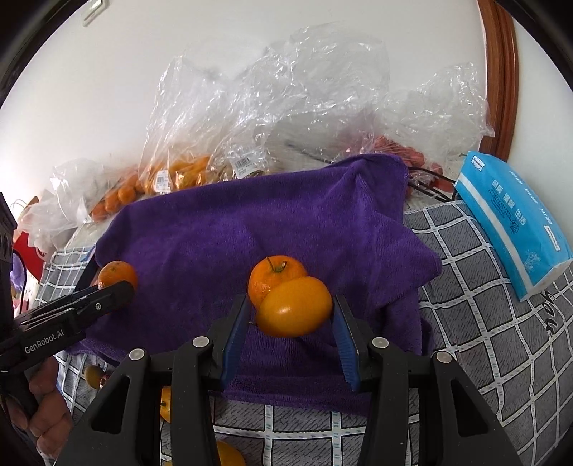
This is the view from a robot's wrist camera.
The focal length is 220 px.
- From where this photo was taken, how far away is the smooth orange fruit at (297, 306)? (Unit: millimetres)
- 102 millimetres
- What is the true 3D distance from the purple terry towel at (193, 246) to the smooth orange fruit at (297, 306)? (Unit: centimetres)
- 16.2 centimetres
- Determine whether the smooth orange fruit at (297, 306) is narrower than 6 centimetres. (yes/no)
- yes
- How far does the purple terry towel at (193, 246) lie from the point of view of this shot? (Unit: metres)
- 0.221 metres
